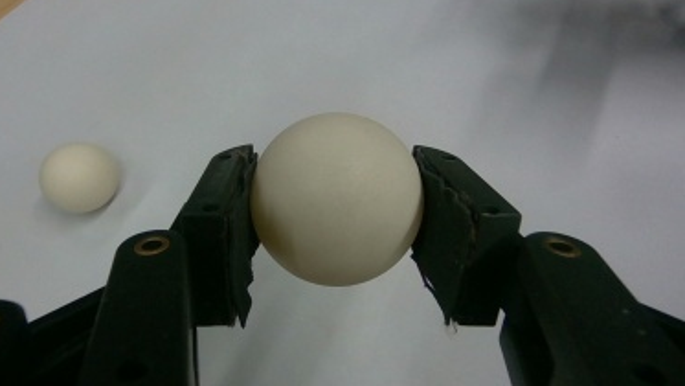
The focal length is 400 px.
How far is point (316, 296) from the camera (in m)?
0.209
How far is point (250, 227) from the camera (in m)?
0.092
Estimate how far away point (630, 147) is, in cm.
24.9
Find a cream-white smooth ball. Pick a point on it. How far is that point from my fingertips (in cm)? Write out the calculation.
Where the fingertips would meet: pixel (329, 192), depth ≈ 11.4 cm
Cream-white smooth ball: pixel (336, 188), depth ≈ 8.2 cm
Ahead = object depth - fingertip depth = 8.2 - 11.4 = -3.2 cm
Right of the fingertips ≈ -0.1 cm
Down from the fingertips ≈ -0.3 cm
Total distance = √(ahead² + right² + down²) = √((-3.2)² + (-0.1)² + (-0.3)²) = 3.2 cm
